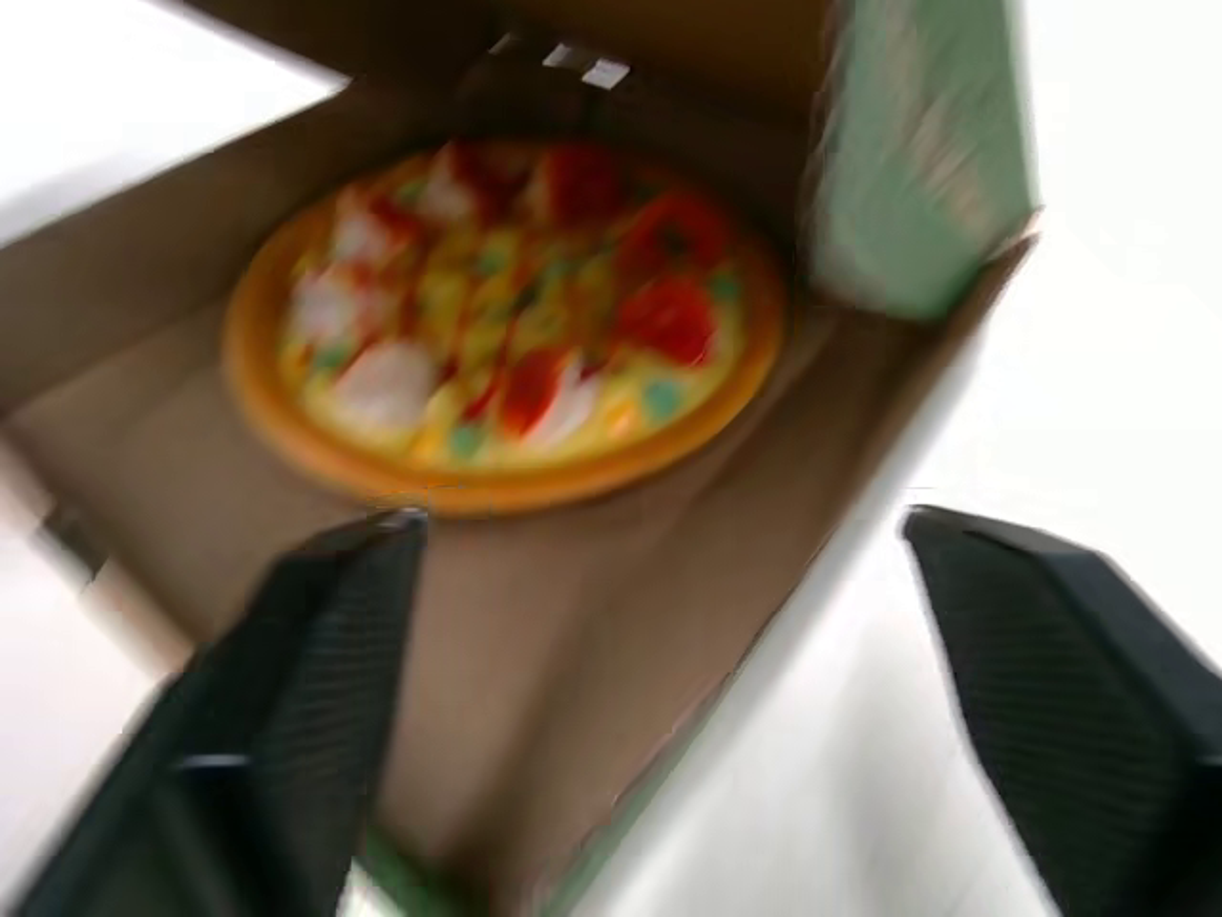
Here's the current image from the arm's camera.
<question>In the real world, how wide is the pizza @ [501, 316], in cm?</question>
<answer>To fit around the pizza @ [501, 316], the fingers should spread 16.8 centimeters.</answer>
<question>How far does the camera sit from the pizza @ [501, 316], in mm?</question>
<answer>The camera sees the pizza @ [501, 316] at a depth of 222 millimeters.</answer>
